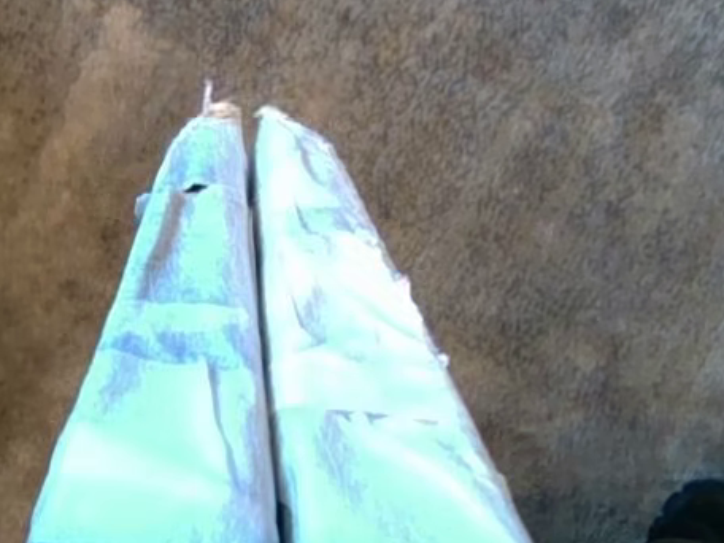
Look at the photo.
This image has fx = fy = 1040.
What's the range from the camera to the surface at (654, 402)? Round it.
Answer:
65 centimeters.
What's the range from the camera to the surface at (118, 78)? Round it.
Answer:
57 centimeters.
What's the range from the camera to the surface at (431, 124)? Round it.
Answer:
61 centimeters.
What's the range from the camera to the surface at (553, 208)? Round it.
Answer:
63 centimeters.
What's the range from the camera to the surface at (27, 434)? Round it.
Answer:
56 centimeters.
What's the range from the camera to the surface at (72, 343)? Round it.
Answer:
57 centimeters.
